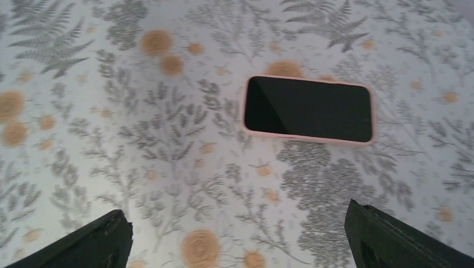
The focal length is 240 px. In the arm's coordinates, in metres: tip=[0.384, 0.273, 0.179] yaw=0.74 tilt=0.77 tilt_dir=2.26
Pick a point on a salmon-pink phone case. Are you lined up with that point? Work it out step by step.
Salmon-pink phone case: pixel (257, 133)
Spot straight below the gripper: (237, 219)
Error right in the picture ≈ 0.021 m
Error up in the picture ≈ 0.090 m
Picture right, in the arm's axes = (cos(yaw), sin(yaw)) = (cos(0.74), sin(0.74)) = (0.738, 0.674)
Picture up, in the arm's axes = (-sin(yaw), cos(yaw)) = (-0.674, 0.738)
Move = error right * picture right + error up * picture up = 0.021 * (0.738, 0.674) + 0.090 * (-0.674, 0.738) = (-0.045, 0.081) m
Goal = tip + move = (0.384, 0.273) + (-0.045, 0.081) = (0.339, 0.354) m
Length of the move = sqrt((-0.045)^2 + 0.081^2) = 0.093 m
Lined up (within 0.02 m)? 0.093 >= 0.02, so no
